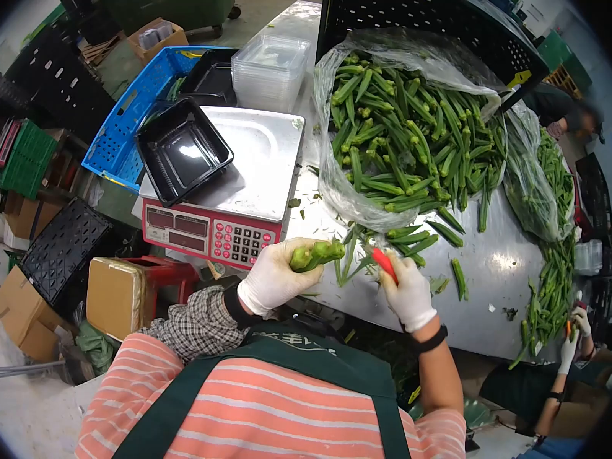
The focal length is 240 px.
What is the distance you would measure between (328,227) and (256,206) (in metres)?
0.17

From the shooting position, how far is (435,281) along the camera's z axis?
0.49 m

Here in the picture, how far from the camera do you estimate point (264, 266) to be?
0.886ft

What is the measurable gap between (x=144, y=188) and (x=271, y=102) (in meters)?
0.36

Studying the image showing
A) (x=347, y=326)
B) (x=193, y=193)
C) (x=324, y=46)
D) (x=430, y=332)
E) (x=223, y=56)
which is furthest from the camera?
(x=347, y=326)

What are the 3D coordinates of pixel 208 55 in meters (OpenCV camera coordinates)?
(-0.268, -0.496, 0.485)

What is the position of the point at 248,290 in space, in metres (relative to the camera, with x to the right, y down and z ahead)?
(-0.069, 0.073, 0.268)

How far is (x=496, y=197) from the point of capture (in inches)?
21.81

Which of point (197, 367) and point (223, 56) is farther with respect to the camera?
point (223, 56)

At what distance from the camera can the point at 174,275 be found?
986 millimetres

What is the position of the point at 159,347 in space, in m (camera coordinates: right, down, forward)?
(-0.181, 0.148, 0.223)

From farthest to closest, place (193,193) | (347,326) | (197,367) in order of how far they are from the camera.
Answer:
(347,326), (193,193), (197,367)

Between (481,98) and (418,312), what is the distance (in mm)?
592

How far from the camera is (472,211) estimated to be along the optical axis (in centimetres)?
52.9

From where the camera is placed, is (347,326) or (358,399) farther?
(347,326)

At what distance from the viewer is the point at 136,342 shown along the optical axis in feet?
0.68

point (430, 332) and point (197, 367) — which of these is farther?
point (430, 332)

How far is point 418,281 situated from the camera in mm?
333

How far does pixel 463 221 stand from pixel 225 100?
680 mm

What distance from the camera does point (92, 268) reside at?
678 millimetres

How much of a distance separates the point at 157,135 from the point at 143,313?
715mm

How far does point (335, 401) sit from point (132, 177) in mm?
948

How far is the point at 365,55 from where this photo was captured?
0.46 meters
